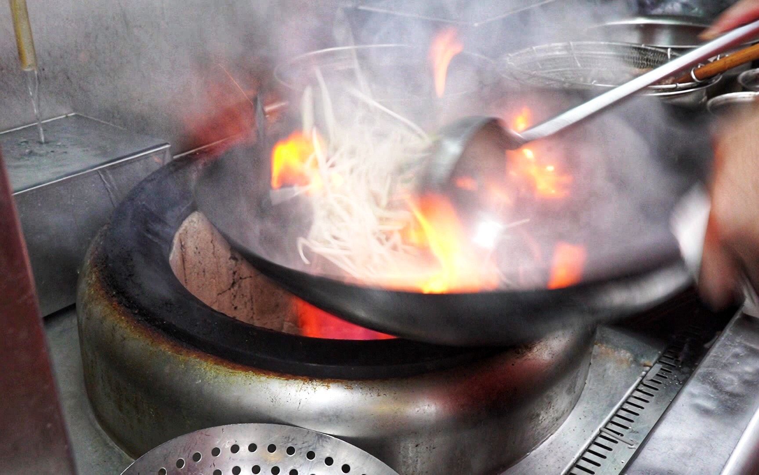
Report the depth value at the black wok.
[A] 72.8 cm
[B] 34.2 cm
[A]
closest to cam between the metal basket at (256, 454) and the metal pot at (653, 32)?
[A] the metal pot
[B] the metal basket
[B]
